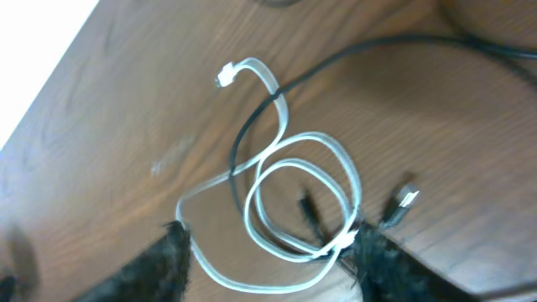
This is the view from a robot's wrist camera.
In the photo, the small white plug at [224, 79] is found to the left of the gripper.
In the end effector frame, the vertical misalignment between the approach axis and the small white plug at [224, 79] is 0.020 m up.
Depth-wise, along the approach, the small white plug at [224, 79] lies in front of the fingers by 0.218 m.
